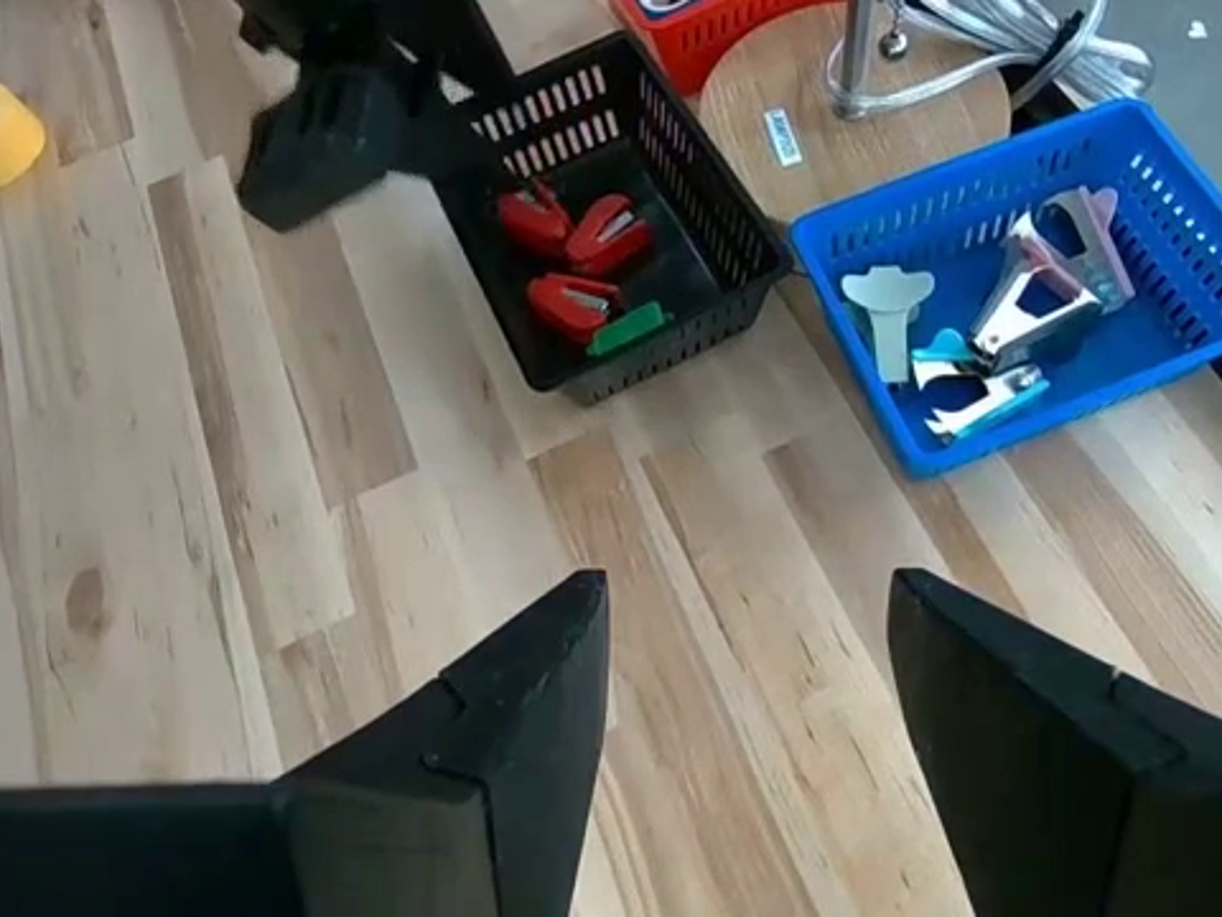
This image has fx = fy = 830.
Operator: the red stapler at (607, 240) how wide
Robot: Approximately 3.8 cm
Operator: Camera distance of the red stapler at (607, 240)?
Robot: Approximately 37.6 cm
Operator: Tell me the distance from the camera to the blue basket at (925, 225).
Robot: Approximately 34.5 cm
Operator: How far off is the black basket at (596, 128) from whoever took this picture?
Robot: Approximately 39.6 cm
